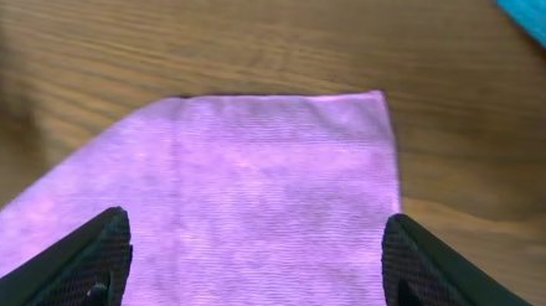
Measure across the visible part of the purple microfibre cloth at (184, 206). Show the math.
Actual span ≈ 26.9 cm
Edge pixels: (6, 206), (400, 206)
Span in pixels = 400 - 6 = 394 px
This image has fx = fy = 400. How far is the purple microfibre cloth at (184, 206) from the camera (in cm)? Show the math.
Distance from the camera = focal length · actual span / span in pixels = 400 · 26.9 / 394 = 27.3 cm
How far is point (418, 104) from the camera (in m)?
0.277
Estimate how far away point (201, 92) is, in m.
0.302
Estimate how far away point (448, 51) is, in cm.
28.6
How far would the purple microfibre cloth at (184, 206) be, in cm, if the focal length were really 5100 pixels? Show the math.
Distance from the camera = focal length · actual span / span in pixels = 5100 · 26.9 / 394 = 348.2 cm
